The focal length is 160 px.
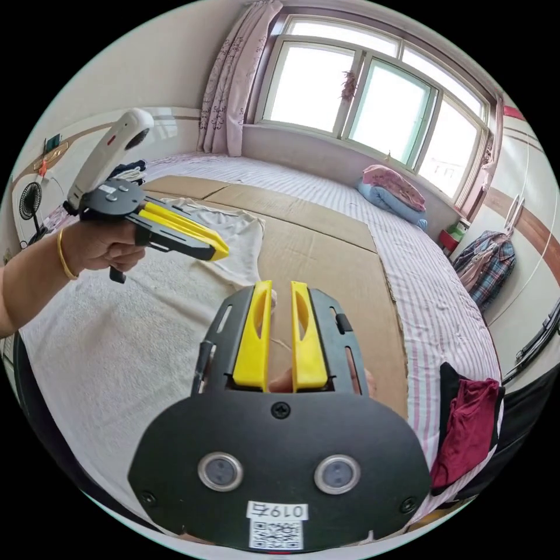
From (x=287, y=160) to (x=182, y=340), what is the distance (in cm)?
251.7

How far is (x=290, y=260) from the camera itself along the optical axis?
1.521ft

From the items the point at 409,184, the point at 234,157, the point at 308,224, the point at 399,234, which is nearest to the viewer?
the point at 308,224

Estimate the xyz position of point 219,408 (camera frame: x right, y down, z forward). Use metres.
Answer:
(-0.021, 0.041, 0.044)

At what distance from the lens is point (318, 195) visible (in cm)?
112.6

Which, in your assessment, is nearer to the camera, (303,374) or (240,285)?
(303,374)

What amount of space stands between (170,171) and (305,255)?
149.8 cm

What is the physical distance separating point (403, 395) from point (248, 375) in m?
0.37

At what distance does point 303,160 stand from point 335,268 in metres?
2.19

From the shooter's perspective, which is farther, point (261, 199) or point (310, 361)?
point (261, 199)

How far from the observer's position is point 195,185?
0.78m

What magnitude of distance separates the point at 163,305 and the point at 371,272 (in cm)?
60.1

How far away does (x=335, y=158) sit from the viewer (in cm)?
172.9

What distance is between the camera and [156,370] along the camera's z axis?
201 millimetres

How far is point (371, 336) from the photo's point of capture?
1.082 ft

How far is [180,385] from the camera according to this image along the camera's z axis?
198mm

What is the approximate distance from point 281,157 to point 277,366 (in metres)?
2.55

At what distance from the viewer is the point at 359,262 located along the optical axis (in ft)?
1.75

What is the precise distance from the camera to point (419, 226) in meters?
1.40

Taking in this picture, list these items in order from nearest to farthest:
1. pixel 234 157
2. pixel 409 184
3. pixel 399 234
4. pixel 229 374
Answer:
pixel 229 374 → pixel 399 234 → pixel 409 184 → pixel 234 157

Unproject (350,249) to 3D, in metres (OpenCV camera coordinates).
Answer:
(0.268, -0.145, 0.582)

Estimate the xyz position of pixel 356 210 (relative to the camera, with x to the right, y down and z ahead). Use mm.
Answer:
(574, -578, 1074)
